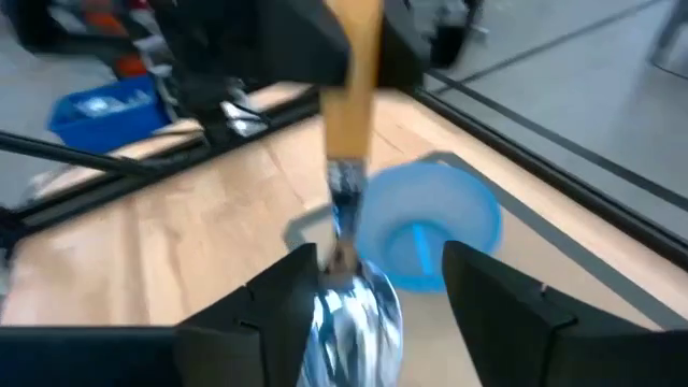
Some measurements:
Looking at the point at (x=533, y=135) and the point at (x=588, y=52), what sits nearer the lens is the point at (x=533, y=135).
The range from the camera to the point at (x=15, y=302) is 0.47 m.
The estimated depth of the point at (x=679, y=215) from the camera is 1.36 m.
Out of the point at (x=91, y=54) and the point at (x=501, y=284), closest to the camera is the point at (x=501, y=284).
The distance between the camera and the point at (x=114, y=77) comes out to 2.39 m.
